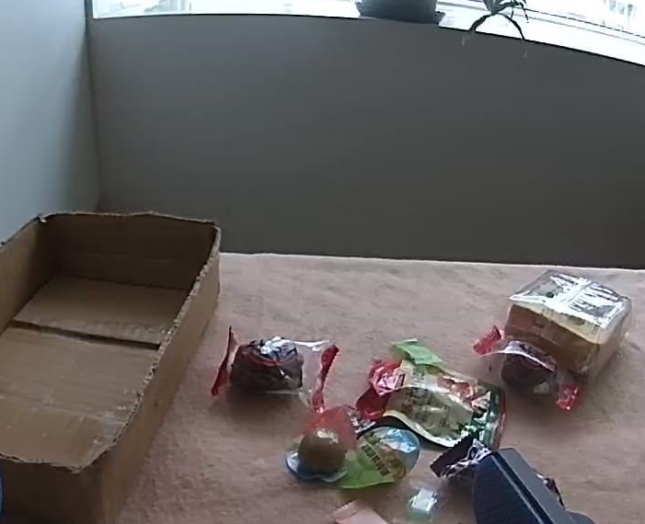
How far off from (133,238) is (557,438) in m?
0.353

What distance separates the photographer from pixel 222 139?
2.898ft

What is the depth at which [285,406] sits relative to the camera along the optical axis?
352 mm

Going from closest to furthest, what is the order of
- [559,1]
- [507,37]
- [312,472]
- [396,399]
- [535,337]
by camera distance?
1. [312,472]
2. [396,399]
3. [535,337]
4. [507,37]
5. [559,1]

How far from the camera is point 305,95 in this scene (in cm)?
86.1

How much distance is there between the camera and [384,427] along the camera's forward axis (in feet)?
1.062

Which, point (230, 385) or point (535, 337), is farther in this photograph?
point (535, 337)

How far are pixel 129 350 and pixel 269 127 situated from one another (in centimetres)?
57.7

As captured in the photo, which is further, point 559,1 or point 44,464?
point 559,1

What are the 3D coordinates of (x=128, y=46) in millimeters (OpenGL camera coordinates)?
(-290, 338, -794)

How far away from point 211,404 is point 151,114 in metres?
0.635

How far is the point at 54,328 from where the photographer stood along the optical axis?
38.8cm

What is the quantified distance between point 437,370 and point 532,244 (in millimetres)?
721

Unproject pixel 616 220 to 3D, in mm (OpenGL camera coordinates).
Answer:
(586, 87, -1015)

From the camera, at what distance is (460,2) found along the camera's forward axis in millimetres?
989

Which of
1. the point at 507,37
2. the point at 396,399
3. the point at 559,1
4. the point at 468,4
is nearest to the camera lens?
the point at 396,399

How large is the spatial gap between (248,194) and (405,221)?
0.897 feet

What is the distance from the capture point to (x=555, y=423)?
13.94 inches

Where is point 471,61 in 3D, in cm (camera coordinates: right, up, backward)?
(24.7, 32.2, -85.4)

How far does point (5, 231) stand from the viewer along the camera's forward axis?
0.545 metres

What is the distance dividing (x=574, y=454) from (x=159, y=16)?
2.578 feet

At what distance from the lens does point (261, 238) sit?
38.25 inches

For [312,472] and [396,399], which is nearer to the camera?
[312,472]
